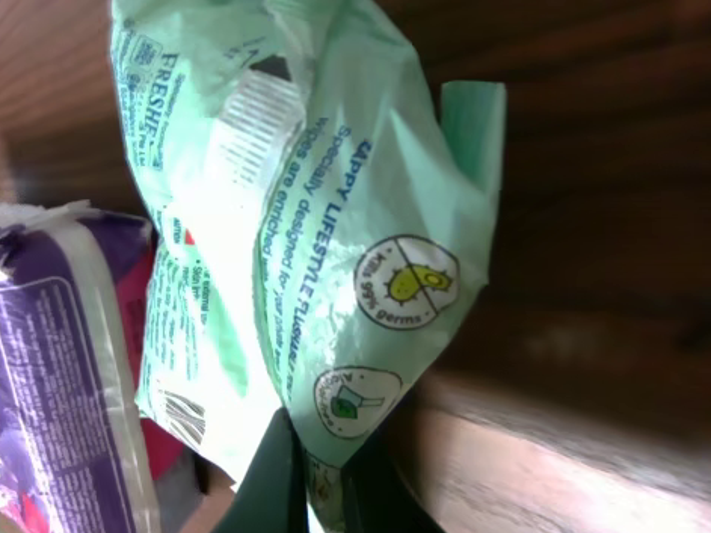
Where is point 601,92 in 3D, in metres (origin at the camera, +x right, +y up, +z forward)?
(0.033, 0.023, 0.068)

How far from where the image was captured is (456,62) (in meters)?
0.078

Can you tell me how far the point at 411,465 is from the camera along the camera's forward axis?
0.368 ft

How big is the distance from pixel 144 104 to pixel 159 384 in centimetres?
6.5

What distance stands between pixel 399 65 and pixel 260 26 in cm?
2.5

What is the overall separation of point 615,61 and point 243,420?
3.40 inches

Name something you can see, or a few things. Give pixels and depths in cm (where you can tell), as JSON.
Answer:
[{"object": "purple pack", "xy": [30, 360], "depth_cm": 12.2}, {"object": "film", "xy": [323, 468]}, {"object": "barcode", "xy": [184, 417], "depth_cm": 11.1}]

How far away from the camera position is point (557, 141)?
73 mm

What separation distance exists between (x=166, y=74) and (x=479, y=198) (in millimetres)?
57

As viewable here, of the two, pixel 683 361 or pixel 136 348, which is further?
pixel 136 348

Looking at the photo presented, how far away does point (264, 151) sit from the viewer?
0.071 m

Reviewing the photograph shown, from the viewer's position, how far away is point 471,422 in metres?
0.098

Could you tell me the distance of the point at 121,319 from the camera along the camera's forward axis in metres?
0.139

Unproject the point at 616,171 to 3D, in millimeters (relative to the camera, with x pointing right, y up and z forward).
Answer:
(36, 13, 70)

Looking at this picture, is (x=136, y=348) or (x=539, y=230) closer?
(x=539, y=230)

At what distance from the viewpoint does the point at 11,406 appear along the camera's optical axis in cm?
12.5

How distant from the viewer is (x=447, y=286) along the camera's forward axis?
2.55 inches
